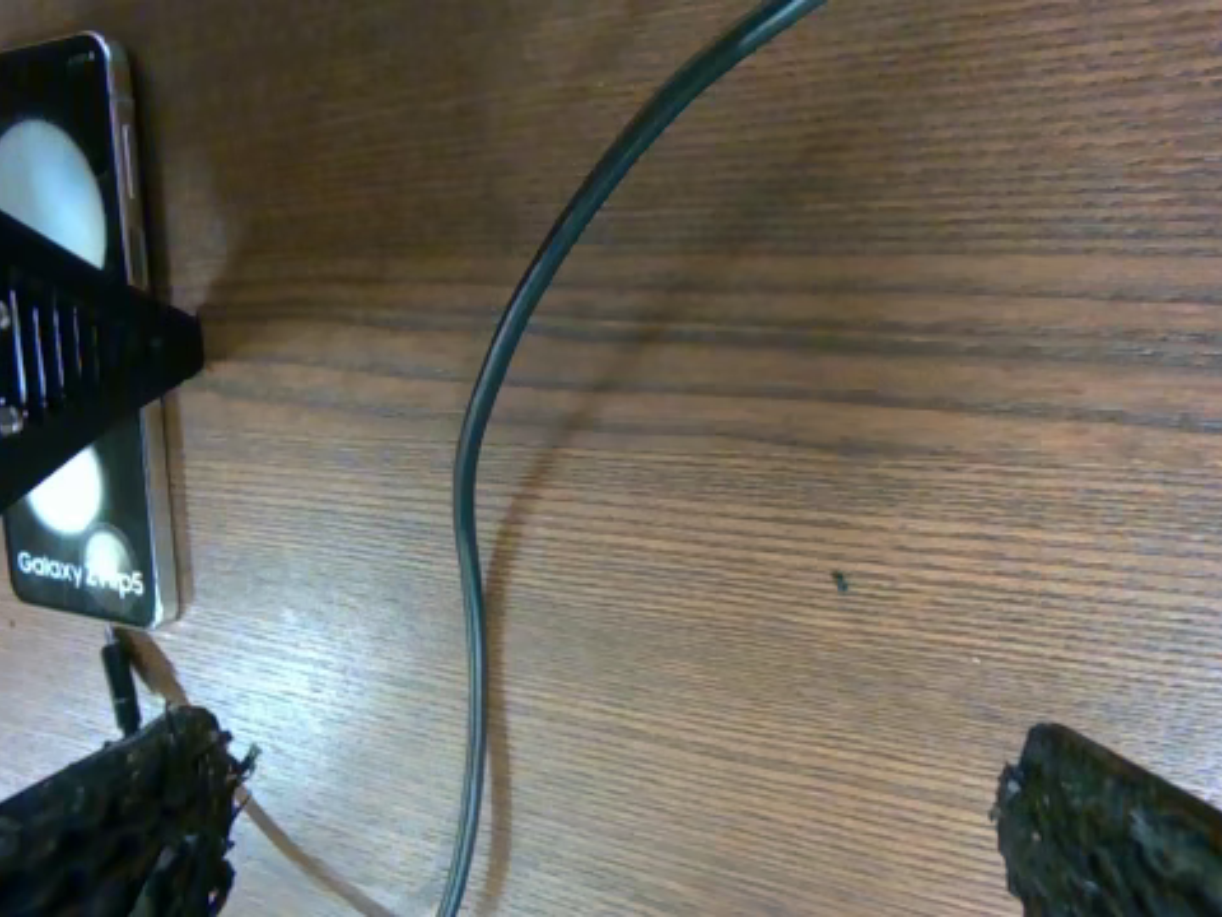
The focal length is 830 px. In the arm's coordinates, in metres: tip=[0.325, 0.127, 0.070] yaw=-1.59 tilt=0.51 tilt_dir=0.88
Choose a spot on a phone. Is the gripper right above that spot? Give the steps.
Phone: pixel (42, 98)
Spot straight below the gripper: (783, 587)
Offset right in the image: about -0.208 m
Offset up in the image: about 0.116 m
Image right, in the arm's axes = (cos(yaw), sin(yaw)) = (cos(-1.59), sin(-1.59)) = (-0.019, -1.000)
Image up, in the arm's axes = (-sin(yaw), cos(yaw)) = (1.000, -0.019)
Move = offset right * image right + offset up * image up = -0.208 * (-0.019, -1.000) + 0.116 * (1.000, -0.019) = (0.120, 0.206) m
New position = tip + move = (0.325, 0.127) + (0.120, 0.206) = (0.445, 0.333) m
Distance to move = sqrt(0.120^2 + 0.206^2) = 0.238 m
Lined up (within 0.02 m)? 0.238 >= 0.02, so no
